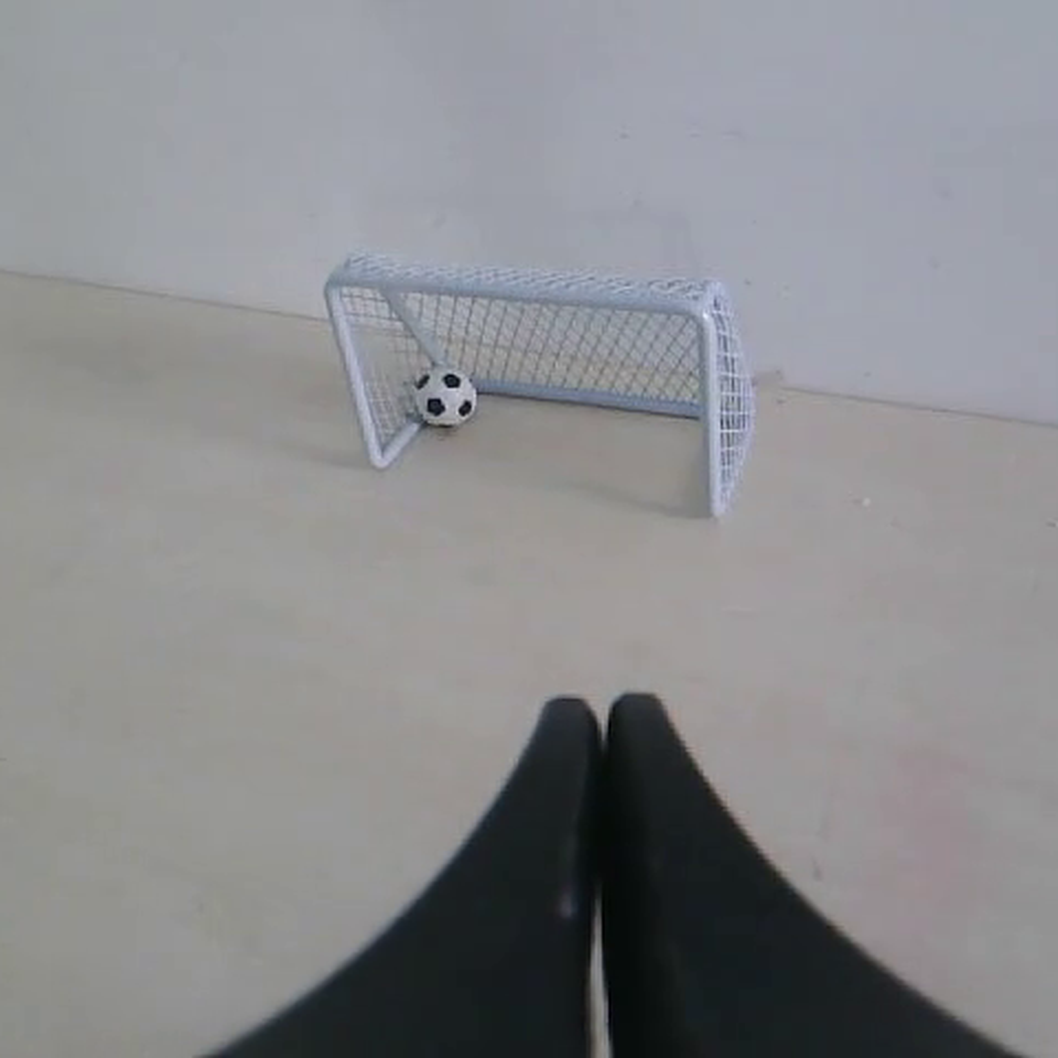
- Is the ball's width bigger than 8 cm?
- no
